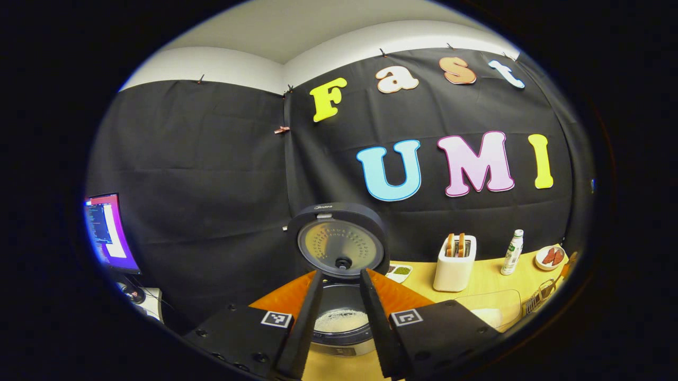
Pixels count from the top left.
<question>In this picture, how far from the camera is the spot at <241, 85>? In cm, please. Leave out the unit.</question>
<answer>83.2</answer>
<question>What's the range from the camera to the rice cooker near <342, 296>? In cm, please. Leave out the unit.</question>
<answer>41.9</answer>
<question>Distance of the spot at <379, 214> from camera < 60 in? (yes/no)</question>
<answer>yes</answer>
